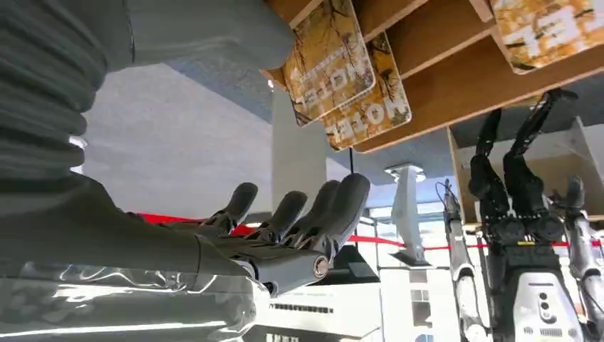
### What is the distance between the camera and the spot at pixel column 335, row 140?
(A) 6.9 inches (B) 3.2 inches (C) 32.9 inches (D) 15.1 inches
(A)

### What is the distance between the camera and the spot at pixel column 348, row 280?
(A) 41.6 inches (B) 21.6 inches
(A)

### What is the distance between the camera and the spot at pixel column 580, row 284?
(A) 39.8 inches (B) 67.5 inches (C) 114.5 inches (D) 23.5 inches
(B)

